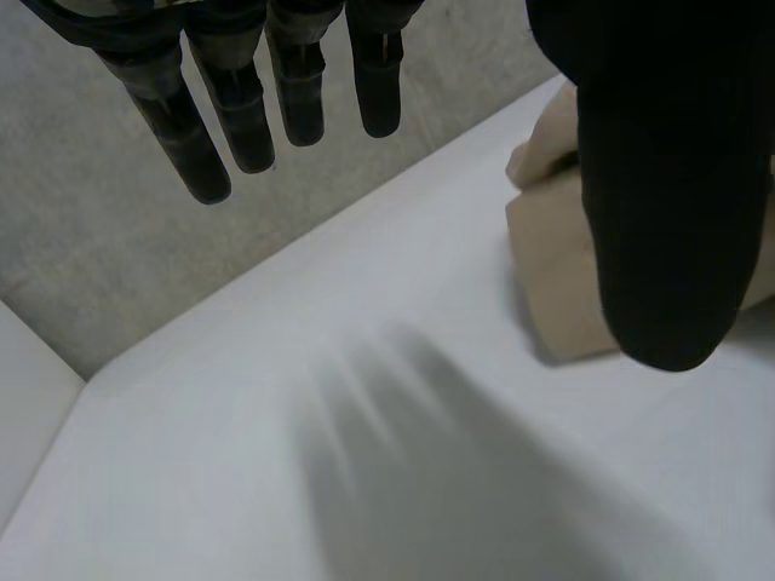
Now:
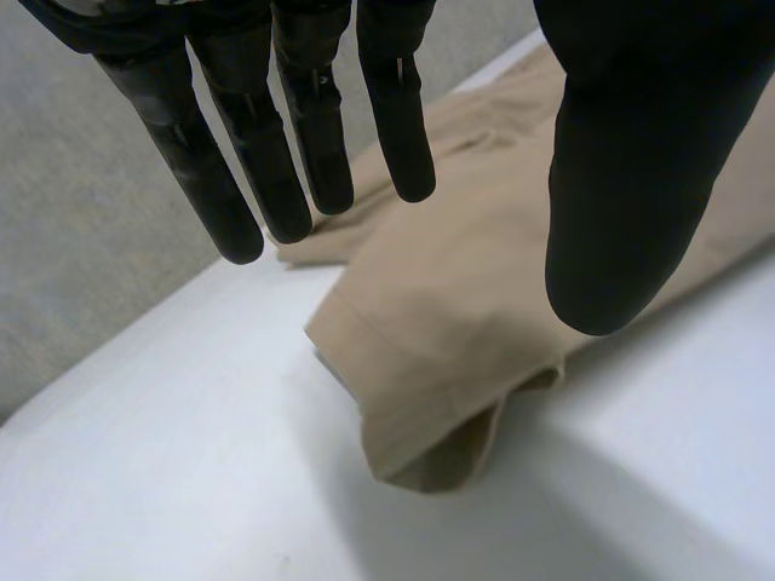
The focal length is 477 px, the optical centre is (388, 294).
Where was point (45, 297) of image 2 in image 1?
[139, 252]
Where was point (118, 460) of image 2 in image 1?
[237, 427]
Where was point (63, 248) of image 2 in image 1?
[162, 203]
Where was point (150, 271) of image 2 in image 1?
[245, 235]
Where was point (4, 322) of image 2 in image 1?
[98, 275]
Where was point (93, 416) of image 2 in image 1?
[195, 378]
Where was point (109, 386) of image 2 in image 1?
[208, 348]
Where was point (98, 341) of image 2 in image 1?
[186, 305]
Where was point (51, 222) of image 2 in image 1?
[153, 173]
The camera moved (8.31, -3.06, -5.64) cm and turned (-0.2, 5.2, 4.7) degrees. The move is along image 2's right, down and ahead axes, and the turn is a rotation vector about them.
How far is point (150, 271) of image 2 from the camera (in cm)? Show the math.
Same point in image 1: (245, 235)
Lens distortion: small
Without the rotation = (245, 235) rotated by (0.2, -5.2, -4.7) degrees = (192, 245)
Shift in x = 192 - 150 = 42 px
Pixels from centre = 192 - 388 = -196 px
Depth = (focal length * move right - pixels from centre * move ahead) / shift = (477 * 8.31 - (-196) * (-5.64)) / 42 = (3963.87 - 1105.44) / 42 = 2858.43 / 42 = 68.1 cm
